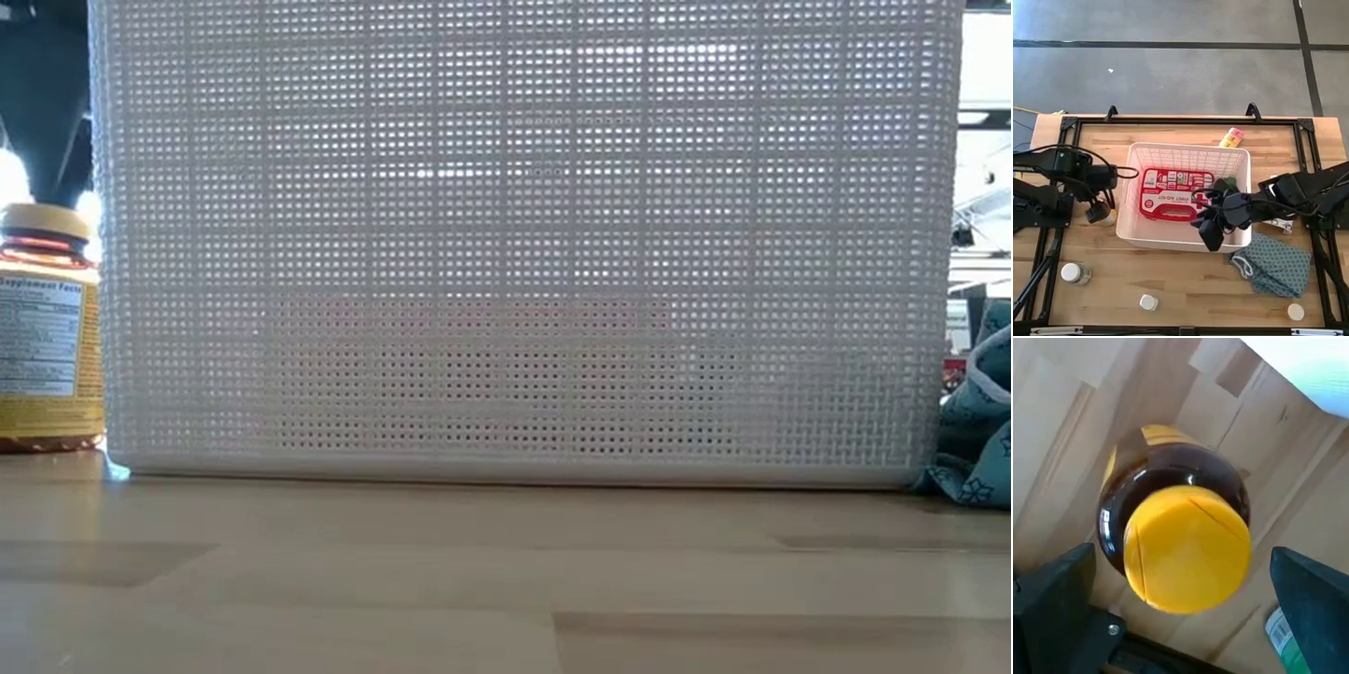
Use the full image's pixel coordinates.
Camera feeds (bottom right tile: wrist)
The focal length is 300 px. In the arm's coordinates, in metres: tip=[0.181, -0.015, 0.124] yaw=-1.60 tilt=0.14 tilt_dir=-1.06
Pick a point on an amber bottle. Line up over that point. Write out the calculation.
Amber bottle: at (1173, 540)
Spot straight below the gripper: (1188, 561)
Error right in the picture ≈ -0.006 m
Error up in the picture ≈ 0.012 m
Picture right, in the arm's axes = (cos(yaw), sin(yaw)) = (cos(-1.60), sin(-1.60)) = (-0.029, -1.000)
Picture up, in the arm's axes = (-sin(yaw), cos(yaw)) = (1.000, -0.029)
Move = error right × picture right + error up × picture up = -0.006 × (-0.029, -1.000) + 0.012 × (1.000, -0.029) = (0.012, 0.006) m
Goal = tip + move = (0.181, -0.015) + (0.012, 0.006) = (0.193, -0.009) m
Length of the move = √(0.012² + 0.006²) = 0.013 m
Lined up to begin with (within 0.02 m)? 0.013 < 0.02, so yes
